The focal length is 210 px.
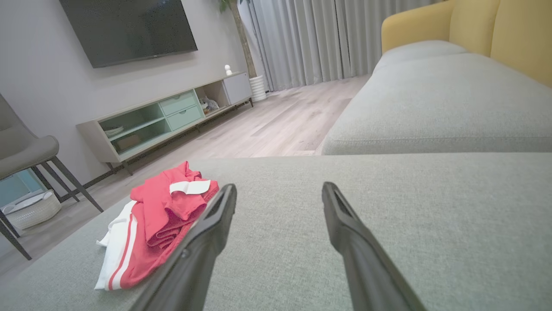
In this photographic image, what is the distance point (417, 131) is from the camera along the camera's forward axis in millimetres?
461

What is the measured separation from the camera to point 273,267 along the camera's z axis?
0.664ft

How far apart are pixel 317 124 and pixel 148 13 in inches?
78.45

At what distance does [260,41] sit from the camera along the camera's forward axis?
362.4 centimetres

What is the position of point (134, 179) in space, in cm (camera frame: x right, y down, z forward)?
(-113.3, 5.0, 168.0)

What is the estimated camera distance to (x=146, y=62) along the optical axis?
2110 mm

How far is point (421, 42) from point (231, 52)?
2.44 meters

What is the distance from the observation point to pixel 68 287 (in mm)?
266

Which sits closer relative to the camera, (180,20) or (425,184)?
(425,184)

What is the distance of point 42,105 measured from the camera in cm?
146.5

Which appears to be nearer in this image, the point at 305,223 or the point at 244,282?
the point at 244,282

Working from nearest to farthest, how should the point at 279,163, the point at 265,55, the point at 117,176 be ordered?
the point at 279,163, the point at 117,176, the point at 265,55

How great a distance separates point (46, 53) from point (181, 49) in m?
1.20

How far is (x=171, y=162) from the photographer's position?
5.962 ft

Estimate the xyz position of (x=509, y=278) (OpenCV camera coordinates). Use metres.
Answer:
(0.165, 0.075, 0.139)

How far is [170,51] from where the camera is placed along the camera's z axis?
7.367ft

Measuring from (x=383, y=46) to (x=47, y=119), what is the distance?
3176 mm

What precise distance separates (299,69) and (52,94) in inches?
123.74

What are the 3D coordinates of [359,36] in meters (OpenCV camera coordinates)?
(1.180, -1.944, 2.972)

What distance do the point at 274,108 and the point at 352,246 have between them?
267.7 cm

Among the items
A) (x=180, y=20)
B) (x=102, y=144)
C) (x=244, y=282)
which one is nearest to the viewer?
(x=244, y=282)

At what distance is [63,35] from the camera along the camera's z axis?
1.54m

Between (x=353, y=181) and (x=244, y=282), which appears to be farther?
(x=353, y=181)
